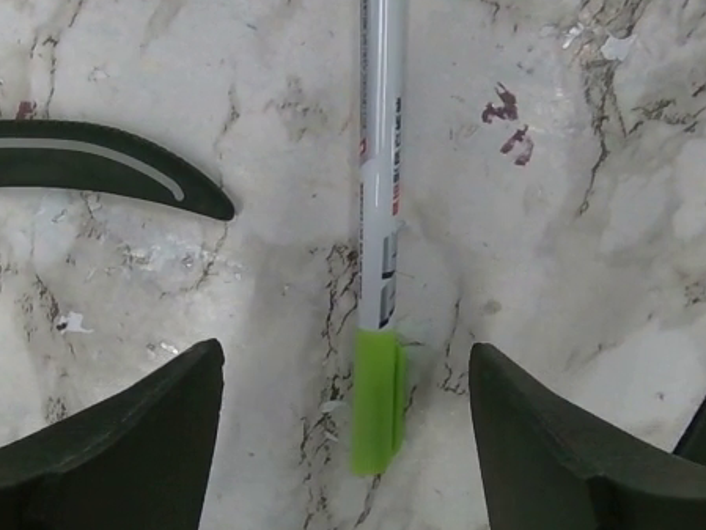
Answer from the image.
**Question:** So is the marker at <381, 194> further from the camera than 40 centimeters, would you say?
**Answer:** no

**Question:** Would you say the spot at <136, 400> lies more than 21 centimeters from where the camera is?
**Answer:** no

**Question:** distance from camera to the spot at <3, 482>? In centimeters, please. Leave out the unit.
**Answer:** 6.7

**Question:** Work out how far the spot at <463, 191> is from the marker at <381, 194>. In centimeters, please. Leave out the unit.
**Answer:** 2.3

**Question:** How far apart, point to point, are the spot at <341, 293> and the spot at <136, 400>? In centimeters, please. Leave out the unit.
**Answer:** 7.7

